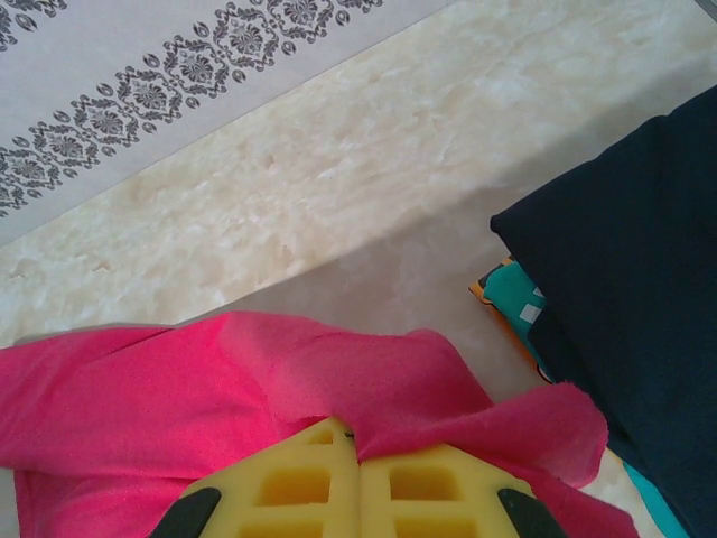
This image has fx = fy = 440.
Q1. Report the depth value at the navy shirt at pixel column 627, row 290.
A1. I'd say 20.5cm.

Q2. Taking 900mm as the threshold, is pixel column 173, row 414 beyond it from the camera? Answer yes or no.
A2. No.

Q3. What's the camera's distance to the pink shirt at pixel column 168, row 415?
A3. 35.4cm, roughly.

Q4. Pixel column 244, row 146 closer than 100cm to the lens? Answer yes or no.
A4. Yes.

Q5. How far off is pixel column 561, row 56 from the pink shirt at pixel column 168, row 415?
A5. approx 43.0cm

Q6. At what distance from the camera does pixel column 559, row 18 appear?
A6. It's about 36.9cm away.

